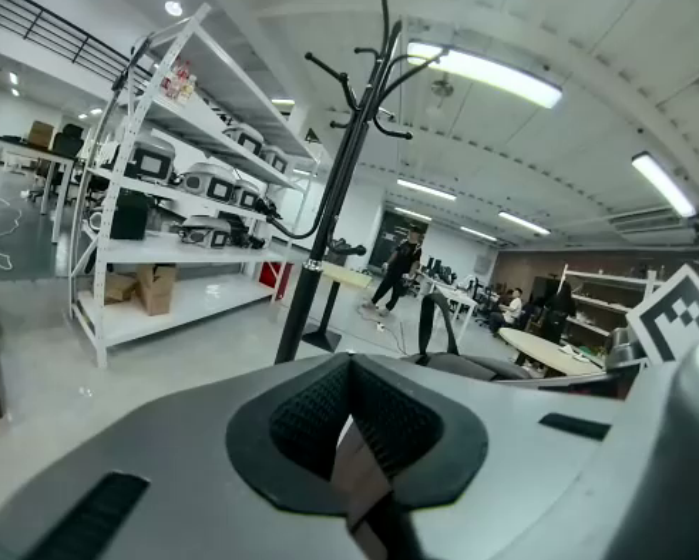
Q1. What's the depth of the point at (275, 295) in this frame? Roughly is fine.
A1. The depth is 2.6 m.

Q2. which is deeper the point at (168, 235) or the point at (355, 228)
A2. The point at (355, 228) sits farther back.

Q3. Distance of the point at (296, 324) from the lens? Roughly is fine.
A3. I'd estimate 0.5 m.

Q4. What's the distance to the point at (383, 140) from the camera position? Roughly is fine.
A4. The point at (383, 140) sits about 3.1 m away.

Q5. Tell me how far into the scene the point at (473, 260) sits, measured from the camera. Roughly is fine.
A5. The camera is 5.2 m from the point at (473, 260).

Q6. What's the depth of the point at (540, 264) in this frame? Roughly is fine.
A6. The camera is 4.2 m from the point at (540, 264).

